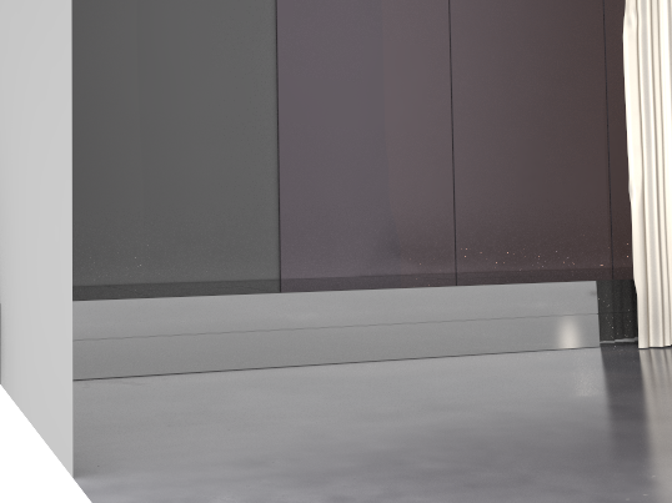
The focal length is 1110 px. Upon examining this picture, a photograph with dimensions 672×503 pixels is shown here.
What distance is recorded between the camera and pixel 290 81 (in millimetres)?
5597

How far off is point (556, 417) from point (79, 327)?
1.85m

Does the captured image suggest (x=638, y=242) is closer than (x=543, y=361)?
No

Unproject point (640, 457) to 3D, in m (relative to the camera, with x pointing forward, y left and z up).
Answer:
(2.79, -0.74, -0.50)

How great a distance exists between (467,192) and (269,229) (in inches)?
45.1

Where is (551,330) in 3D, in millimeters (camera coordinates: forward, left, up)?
(5031, -958, -346)

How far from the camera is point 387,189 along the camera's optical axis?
19.1 feet

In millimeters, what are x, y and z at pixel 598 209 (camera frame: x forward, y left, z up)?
(6328, -1484, 244)

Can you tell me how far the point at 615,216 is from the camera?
6.37m

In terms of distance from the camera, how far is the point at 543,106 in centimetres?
618

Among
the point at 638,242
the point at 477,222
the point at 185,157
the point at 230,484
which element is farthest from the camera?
the point at 477,222

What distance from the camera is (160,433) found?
3.14 m

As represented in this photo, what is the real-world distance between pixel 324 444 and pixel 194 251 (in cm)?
261

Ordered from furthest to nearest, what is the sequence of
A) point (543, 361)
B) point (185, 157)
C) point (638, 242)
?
point (185, 157), point (638, 242), point (543, 361)

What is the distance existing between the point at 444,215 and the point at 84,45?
209 cm

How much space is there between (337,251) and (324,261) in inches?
3.6

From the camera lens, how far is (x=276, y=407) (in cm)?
356

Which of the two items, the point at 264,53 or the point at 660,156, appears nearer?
the point at 660,156

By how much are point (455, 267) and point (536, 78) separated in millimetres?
1170

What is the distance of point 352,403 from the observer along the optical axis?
3621 millimetres

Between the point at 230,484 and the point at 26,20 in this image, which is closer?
the point at 230,484

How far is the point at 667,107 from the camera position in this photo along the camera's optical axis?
200 inches

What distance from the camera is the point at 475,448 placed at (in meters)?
2.91
